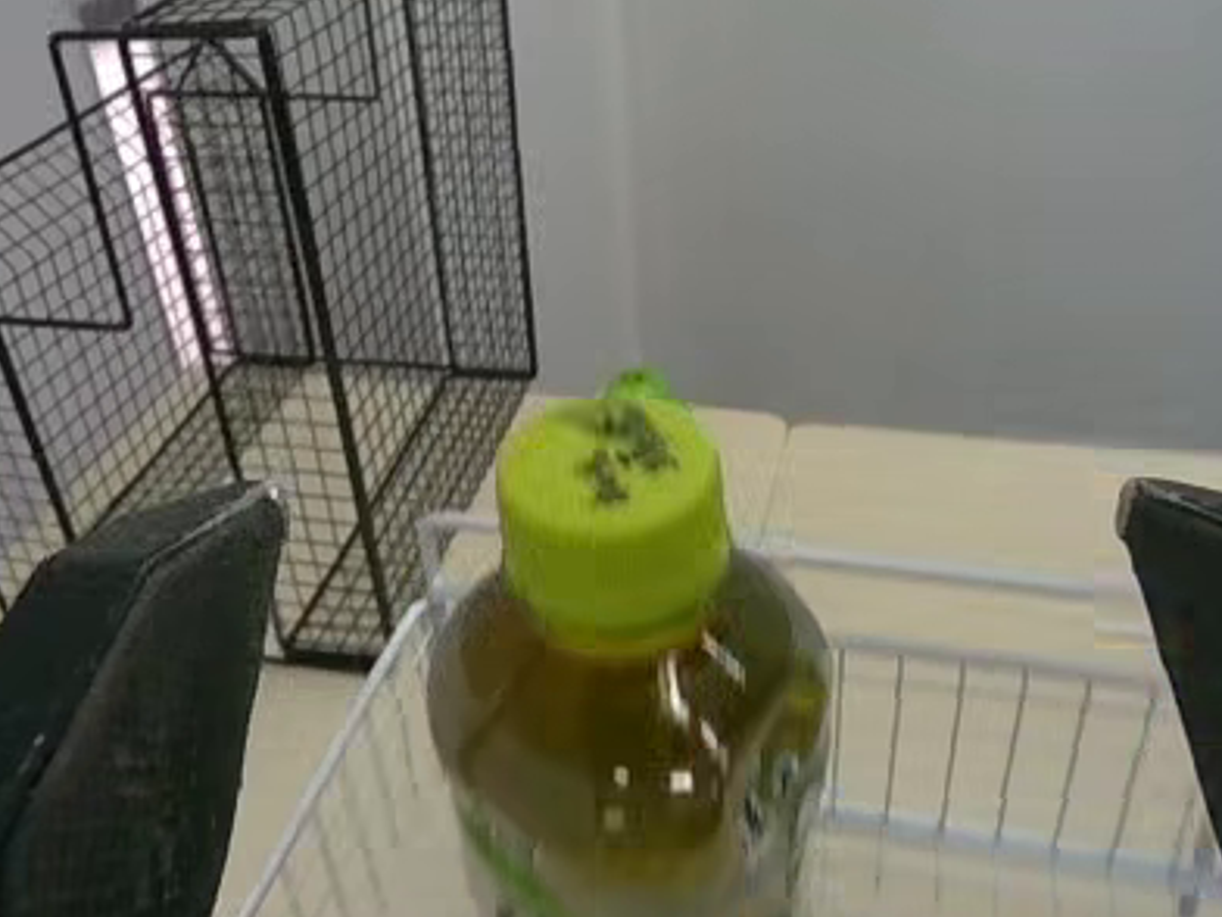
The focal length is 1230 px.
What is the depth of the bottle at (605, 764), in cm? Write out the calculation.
Physical size: about 5.8 cm
Opposite edges: (441, 764), (827, 764)
Size in the image = 827 - 441 = 386 px
Distance = focal length * physical size / size in the image = 1230 * 5.8 / 386 = 18.5 cm
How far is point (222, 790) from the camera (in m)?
0.085
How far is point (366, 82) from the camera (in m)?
0.723
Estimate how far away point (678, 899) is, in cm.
17.2
